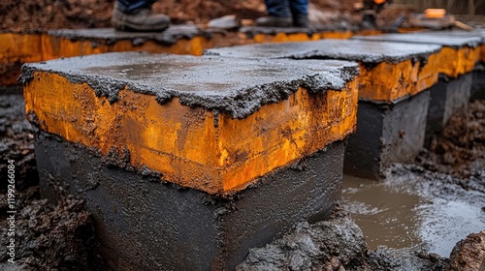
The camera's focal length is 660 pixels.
Query: Depth-wise, the orange plywood form @ (x=193, y=126) or the boot sole @ (x=138, y=27): which comes first?
Result: The orange plywood form
Query: Need the boot sole @ (x=138, y=27)'s length.
Result: 0.3 meters
Query: Please tell me the depth of the work boot @ (x=274, y=21) as seen from the camera.
Result: 4.1 meters
Query: How far does the camera sit from the concrete foundation block @ (x=386, y=135)?
Result: 2.4 meters
